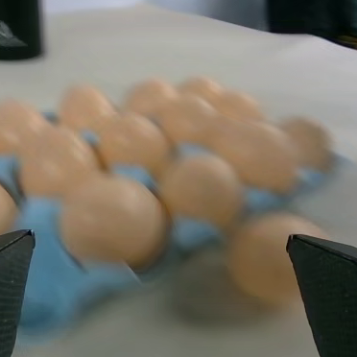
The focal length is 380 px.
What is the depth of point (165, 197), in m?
0.177
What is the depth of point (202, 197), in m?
0.172
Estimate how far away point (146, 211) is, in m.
0.157
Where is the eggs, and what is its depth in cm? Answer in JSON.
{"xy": [117, 220], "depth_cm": 15.0}
